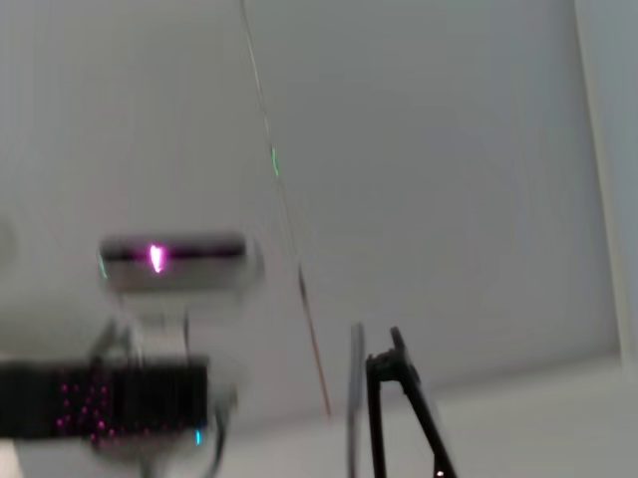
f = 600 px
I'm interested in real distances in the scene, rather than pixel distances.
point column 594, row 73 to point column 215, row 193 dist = 0.464 m
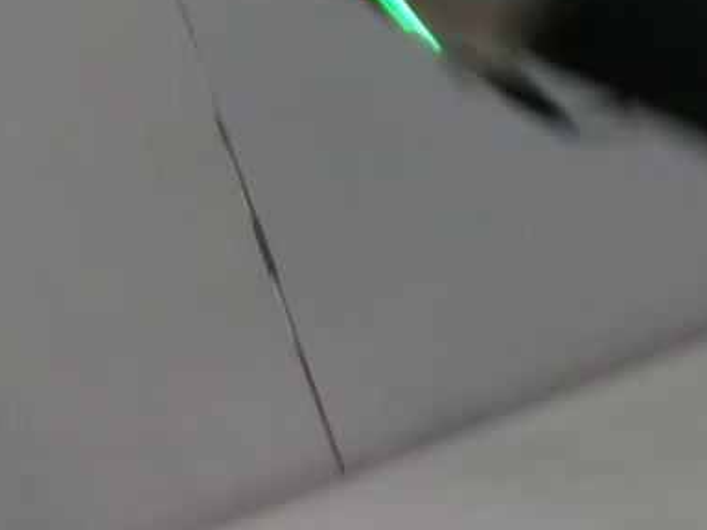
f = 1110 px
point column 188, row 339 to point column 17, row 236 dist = 0.129 m
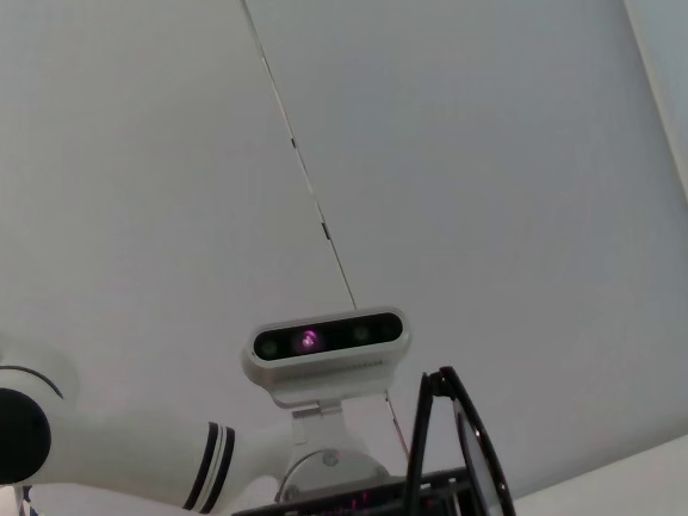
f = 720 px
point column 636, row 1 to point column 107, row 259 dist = 0.615 m
